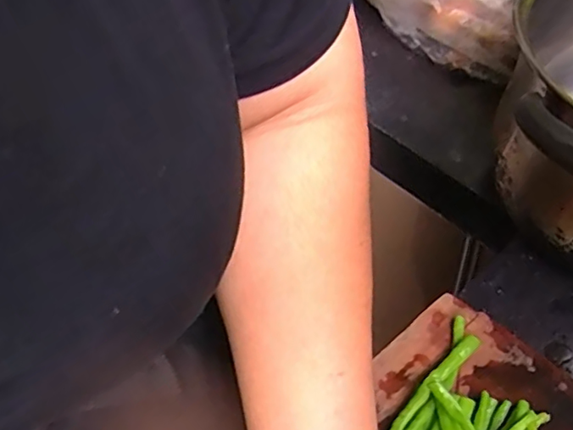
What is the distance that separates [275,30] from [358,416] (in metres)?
0.171

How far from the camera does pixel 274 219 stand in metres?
0.275

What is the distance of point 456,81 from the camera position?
0.593 metres

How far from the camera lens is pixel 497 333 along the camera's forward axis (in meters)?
0.360

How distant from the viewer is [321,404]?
0.266 m

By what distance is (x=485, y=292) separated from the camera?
42.9 cm

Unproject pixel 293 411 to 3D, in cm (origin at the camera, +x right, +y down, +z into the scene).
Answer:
(0.3, 9.0, 26.5)

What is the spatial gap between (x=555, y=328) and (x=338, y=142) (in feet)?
0.746

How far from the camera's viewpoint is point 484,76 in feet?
1.858

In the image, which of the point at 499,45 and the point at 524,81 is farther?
the point at 499,45

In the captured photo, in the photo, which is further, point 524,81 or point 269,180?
point 524,81

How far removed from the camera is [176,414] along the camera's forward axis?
0.962 ft

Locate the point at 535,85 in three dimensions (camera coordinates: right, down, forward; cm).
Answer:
(15.0, -7.9, 34.9)

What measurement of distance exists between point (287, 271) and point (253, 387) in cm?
5.8

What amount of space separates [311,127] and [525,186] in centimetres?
19.5

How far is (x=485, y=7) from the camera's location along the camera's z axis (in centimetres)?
53.5

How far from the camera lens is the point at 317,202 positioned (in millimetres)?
274

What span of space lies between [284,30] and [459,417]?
205 mm

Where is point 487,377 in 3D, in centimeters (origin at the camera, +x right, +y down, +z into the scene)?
(12.3, 10.0, 33.9)

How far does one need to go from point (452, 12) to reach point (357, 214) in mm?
341

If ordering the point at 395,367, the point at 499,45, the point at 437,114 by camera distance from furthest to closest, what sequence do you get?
the point at 437,114 → the point at 499,45 → the point at 395,367

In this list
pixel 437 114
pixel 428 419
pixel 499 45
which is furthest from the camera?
pixel 437 114

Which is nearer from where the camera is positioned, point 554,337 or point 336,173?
point 336,173
